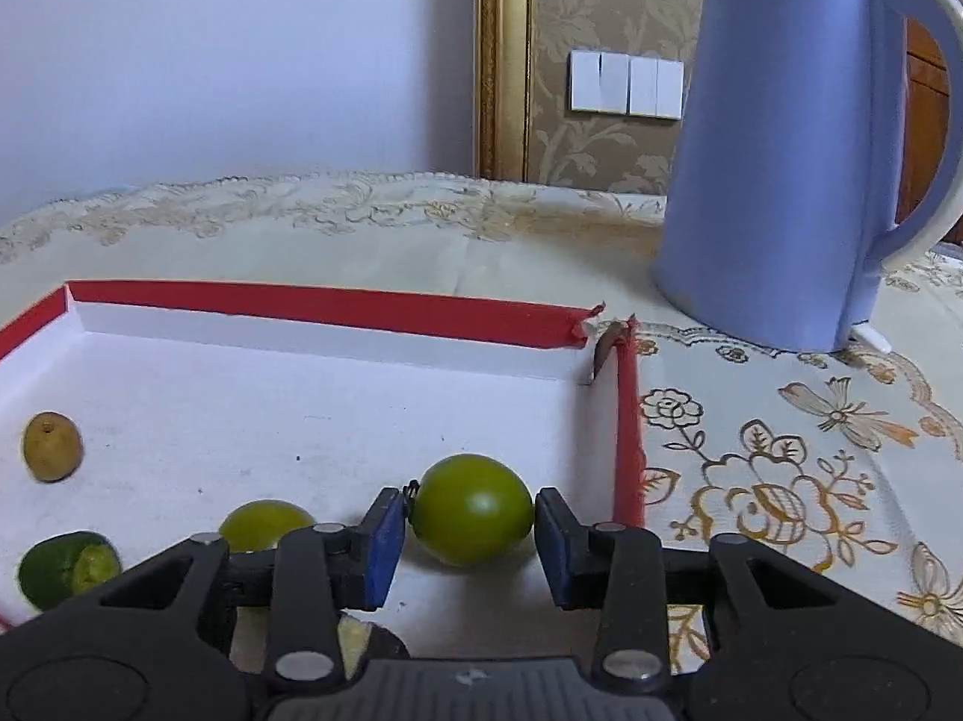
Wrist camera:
With depth measured from the camera, does `depth(the green tomato seen at (474, 509)) > depth(the blue kettle seen at (781, 233))` hold?
(A) no
(B) yes
(A)
If this picture were rotated 180 degrees, would the green tomato seen at (474, 509) end up to the left or right of the blue kettle seen at (781, 233)?
(A) right
(B) left
(A)
If a tape measure were stretched from the green tomato seen at (474, 509) to the blue kettle seen at (781, 233), which way would it unroll in the image, left or right?
(A) right
(B) left
(A)
In a camera frame with z pointing forward, is the z-offset from the green tomato seen at (474, 509) to the blue kettle seen at (781, 233) positive or negative?
(A) negative
(B) positive
(B)
